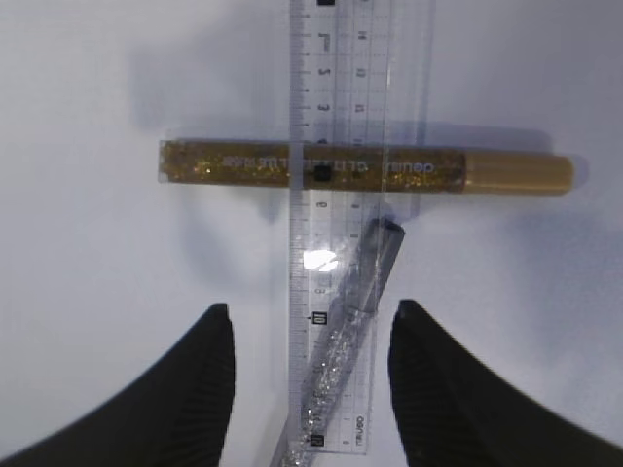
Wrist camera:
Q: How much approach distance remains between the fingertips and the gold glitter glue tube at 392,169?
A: about 42 mm
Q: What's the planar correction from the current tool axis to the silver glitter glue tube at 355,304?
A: 17 mm right and 22 mm down
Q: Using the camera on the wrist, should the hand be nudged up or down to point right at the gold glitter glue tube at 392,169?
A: up
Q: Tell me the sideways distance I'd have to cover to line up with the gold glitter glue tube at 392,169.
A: 27 mm right
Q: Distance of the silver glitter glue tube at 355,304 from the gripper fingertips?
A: about 45 mm
